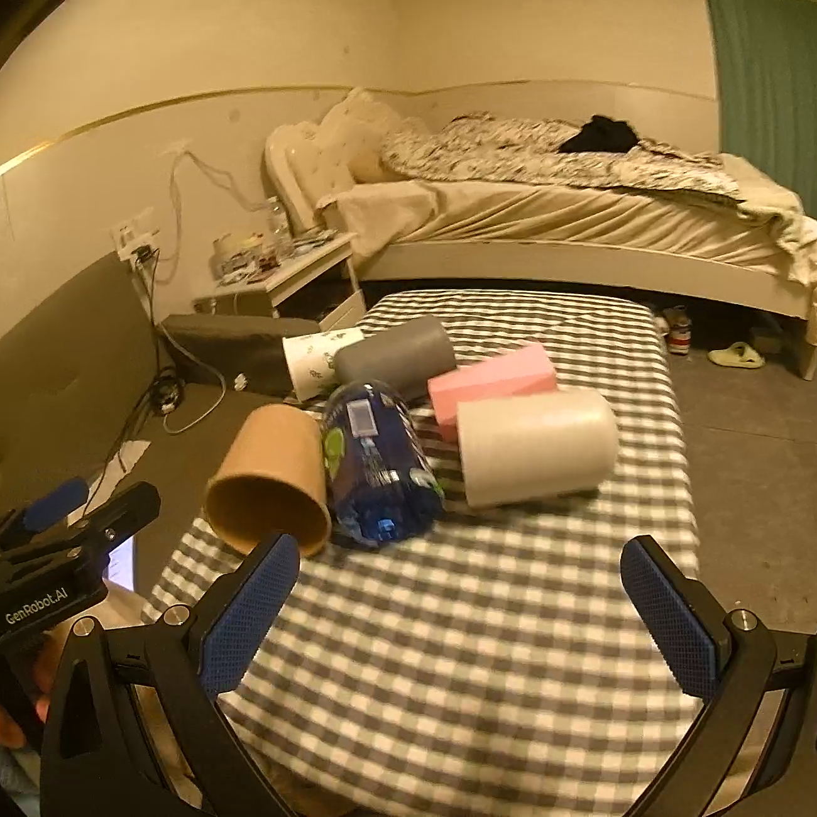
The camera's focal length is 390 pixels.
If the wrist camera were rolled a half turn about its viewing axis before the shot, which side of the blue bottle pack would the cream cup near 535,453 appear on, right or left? Left
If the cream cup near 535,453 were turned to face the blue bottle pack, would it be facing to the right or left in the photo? Left
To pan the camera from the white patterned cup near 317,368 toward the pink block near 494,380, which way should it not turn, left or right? Left
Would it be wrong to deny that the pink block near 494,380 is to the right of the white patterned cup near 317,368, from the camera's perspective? Yes
